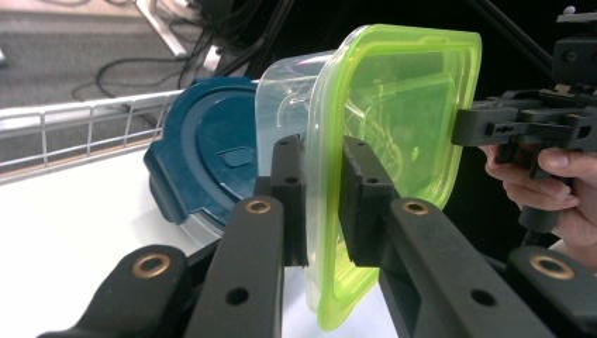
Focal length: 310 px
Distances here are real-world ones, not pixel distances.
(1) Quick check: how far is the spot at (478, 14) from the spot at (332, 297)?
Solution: 1.267 meters.
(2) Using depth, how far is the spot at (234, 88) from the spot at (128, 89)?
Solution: 1.422 meters.
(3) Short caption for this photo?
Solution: Gripper holding a lidded plastic container
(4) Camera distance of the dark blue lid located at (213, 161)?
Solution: 0.184 meters.
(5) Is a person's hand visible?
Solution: Yes, at the right edge.
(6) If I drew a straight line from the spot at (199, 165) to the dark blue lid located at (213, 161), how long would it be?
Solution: 0.009 meters.
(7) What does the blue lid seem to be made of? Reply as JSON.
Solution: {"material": "plastic"}
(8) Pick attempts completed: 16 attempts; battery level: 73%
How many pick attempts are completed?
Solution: 16 attempts have been completed.
